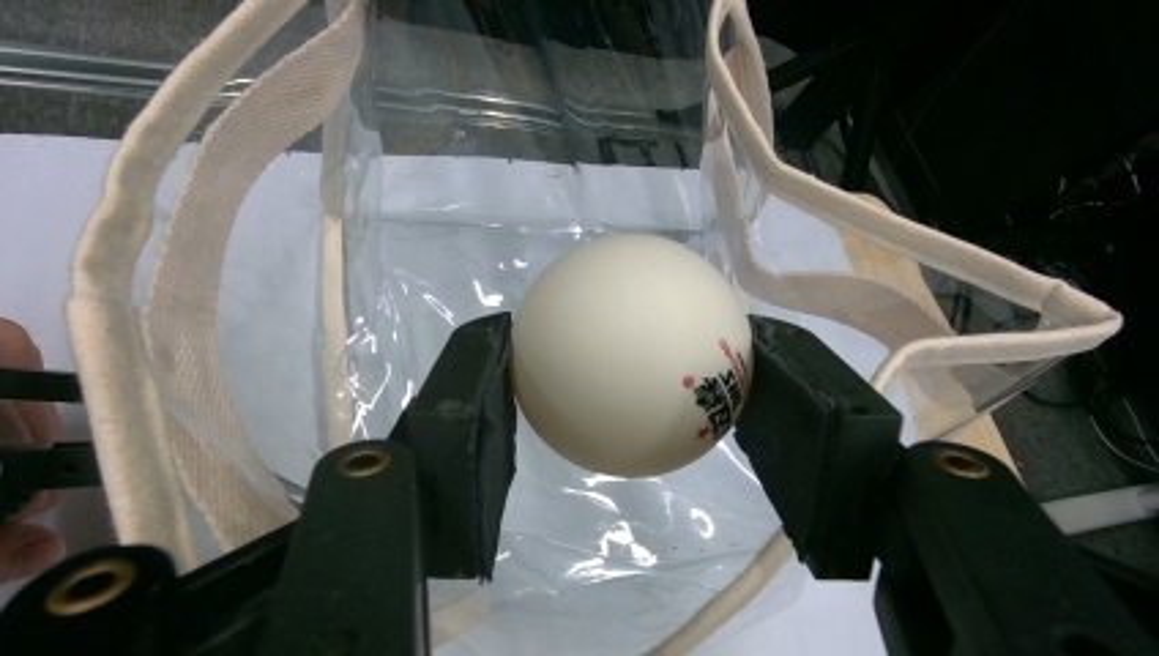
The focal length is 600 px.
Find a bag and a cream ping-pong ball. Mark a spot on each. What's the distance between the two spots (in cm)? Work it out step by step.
Bag: pixel (326, 250), depth ≈ 30.5 cm
Cream ping-pong ball: pixel (630, 332), depth ≈ 7.9 cm
Difference in the image plane ≈ 14.2 cm
Depth difference = 30.5 - 7.9 = 22.6 cm
Total distance = sqrt(difference in the image plane^2 + depth difference^2) = sqrt(14.2^2 + 22.6^2) = 26.7 cm
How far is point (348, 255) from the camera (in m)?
0.31
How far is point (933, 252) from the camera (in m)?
0.17
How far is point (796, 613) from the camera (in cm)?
30.2
